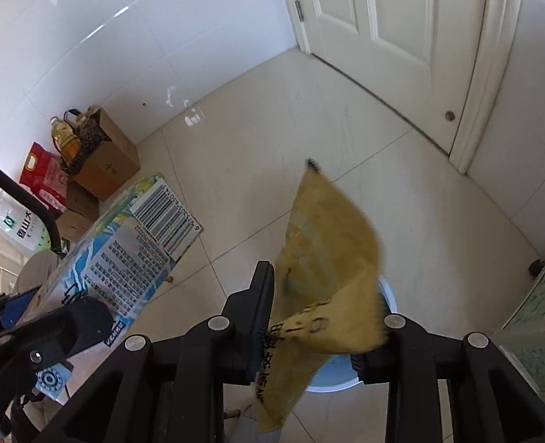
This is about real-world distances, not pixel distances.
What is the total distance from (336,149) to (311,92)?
328 mm

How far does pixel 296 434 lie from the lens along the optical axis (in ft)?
1.867

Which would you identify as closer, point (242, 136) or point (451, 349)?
point (451, 349)

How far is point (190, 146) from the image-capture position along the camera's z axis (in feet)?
3.652

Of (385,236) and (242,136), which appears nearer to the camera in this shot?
(385,236)

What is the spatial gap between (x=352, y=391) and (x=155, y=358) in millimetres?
682

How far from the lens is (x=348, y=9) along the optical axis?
2.367ft

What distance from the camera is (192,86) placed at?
1175 millimetres

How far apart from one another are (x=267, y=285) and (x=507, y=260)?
82.1 centimetres

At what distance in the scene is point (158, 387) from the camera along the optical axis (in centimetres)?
6.4

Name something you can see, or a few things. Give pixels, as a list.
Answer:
- crumpled yellow wrapper (331, 244)

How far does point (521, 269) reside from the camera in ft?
1.811

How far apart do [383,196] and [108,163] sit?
107.0 cm

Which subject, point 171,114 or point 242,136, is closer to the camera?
point 242,136

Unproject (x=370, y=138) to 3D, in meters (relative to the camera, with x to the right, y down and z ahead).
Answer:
(0.331, -0.282, 0.884)

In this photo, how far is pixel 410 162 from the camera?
803mm

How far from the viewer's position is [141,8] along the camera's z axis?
2.532ft

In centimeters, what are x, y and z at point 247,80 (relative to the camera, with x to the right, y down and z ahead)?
(-13.3, -66.5, 121.2)
